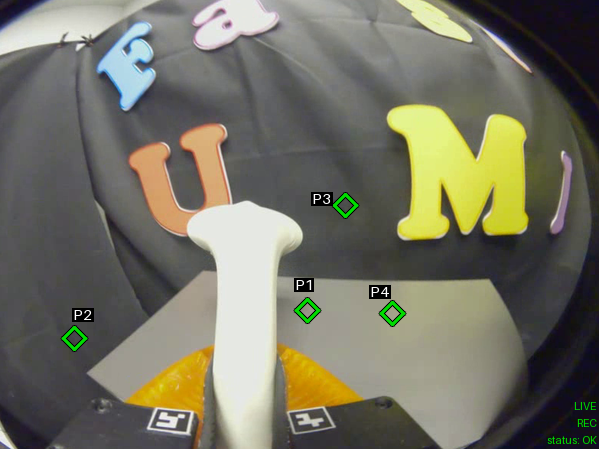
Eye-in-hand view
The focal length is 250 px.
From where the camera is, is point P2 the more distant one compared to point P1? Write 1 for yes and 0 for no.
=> 1
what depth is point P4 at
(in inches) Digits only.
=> 10.7
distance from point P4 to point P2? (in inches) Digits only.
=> 29.3
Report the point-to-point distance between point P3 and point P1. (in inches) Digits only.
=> 11.2
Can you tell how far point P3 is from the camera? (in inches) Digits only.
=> 20.0
